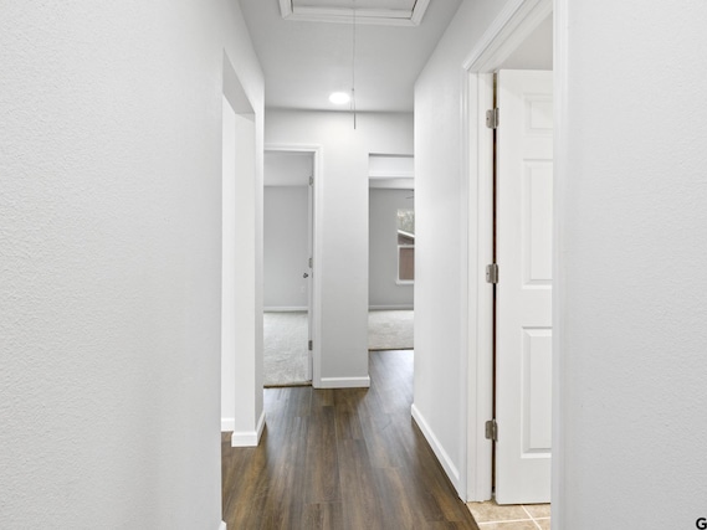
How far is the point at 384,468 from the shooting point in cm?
264

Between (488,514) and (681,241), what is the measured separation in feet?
5.81

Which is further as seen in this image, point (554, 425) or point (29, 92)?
point (554, 425)

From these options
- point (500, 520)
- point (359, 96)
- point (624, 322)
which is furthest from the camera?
point (359, 96)

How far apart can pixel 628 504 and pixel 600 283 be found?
53 cm

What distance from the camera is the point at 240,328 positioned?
9.89 feet

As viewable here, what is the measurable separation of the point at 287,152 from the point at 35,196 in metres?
3.65

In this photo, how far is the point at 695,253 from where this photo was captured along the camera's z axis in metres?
0.86

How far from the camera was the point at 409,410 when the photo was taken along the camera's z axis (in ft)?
11.9

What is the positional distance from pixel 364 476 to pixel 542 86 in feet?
7.44

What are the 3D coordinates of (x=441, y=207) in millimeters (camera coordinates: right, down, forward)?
(538, -348, 2752)

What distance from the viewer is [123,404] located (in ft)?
3.24

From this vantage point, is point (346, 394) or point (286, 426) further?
point (346, 394)

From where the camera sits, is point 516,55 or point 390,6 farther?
point 390,6

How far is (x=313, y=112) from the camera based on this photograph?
13.7ft

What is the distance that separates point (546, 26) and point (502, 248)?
0.99 m

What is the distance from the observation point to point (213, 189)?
1.78 metres

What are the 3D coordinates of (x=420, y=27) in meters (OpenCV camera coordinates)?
(0.40, -1.41, 2.69)

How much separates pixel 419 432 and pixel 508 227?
66.0 inches

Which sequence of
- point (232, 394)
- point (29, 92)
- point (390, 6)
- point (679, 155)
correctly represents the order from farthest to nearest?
point (232, 394)
point (390, 6)
point (679, 155)
point (29, 92)

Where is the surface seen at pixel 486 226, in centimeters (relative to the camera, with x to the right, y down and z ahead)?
(66, -19, 224)

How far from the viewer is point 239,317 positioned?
300 cm

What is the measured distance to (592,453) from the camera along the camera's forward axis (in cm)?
120
